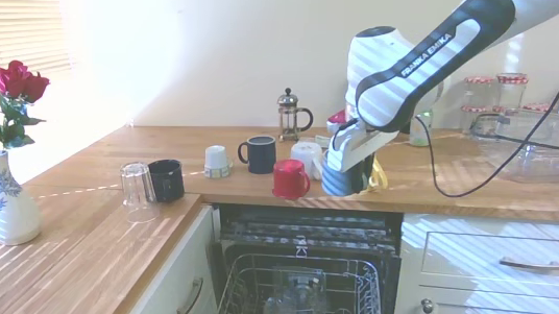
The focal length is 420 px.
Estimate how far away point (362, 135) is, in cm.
80.6
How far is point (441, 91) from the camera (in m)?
0.679
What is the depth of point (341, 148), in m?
0.788
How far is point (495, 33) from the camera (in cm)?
50.9
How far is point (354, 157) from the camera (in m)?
0.820
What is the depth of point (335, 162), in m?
0.810
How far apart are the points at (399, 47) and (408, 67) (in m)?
0.124
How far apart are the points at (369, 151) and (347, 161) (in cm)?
7.0
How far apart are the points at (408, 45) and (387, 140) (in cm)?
23.2
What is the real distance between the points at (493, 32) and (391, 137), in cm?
38.5
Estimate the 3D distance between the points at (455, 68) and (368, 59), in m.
0.184
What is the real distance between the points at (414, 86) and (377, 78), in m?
0.060
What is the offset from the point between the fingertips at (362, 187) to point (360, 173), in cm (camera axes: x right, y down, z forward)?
-1.7, -3.0, -3.8
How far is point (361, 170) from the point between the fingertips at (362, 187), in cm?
6.2
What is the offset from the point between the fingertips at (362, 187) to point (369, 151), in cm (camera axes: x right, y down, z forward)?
-1.1, -7.4, -7.8
